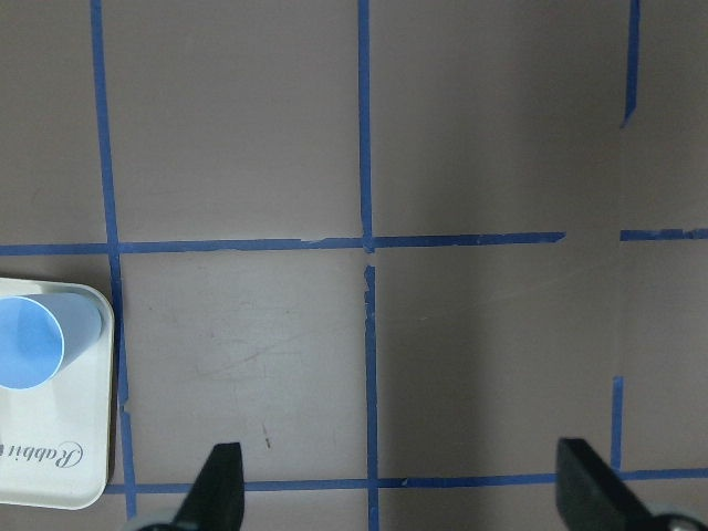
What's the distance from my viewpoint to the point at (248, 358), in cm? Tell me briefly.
In this image, the depth of the point at (248, 358) is roughly 49.3 centimetres.
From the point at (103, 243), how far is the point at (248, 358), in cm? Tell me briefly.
The point at (103, 243) and the point at (248, 358) are 17.4 centimetres apart.
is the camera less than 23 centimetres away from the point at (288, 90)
Nope.
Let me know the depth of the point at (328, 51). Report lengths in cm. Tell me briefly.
From where the picture was taken, the point at (328, 51) is about 46.3 centimetres away.
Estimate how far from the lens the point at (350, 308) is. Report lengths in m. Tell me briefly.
Looking through the camera, the point at (350, 308) is about 0.488 metres away.
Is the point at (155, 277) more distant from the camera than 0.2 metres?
Yep.
